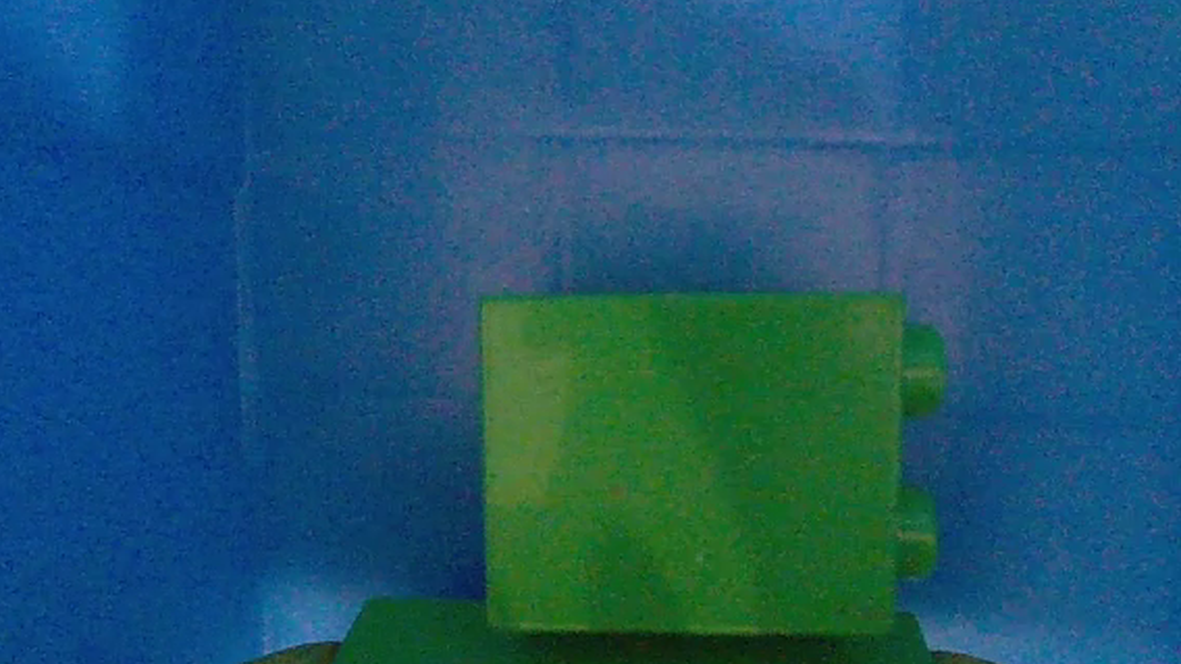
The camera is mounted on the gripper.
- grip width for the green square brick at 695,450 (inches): 1.5
